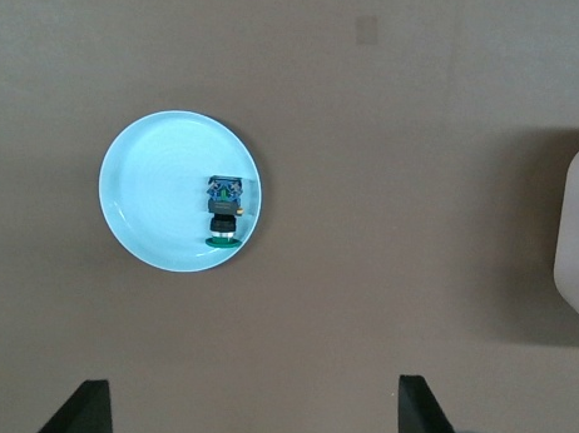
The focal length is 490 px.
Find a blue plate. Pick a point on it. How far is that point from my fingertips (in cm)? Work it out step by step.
Where the fingertips would meet: at (258, 385), depth ~ 16.4 cm
Blue plate: at (161, 164), depth ~ 55.8 cm
Forward = object depth - fingertip depth = 55.8 - 16.4 = 39.4 cm
Right of the fingertips ~ -13.6 cm
Down from the fingertips ~ -10.5 cm
Straight-line distance = sqrt(forward**2 + right**2 + down**2) = sqrt(39.4**2 + (-13.6)**2 + (-10.5)**2) = 43.0 cm
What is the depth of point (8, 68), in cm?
54.7
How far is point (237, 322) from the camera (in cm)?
59.4
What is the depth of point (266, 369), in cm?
60.5
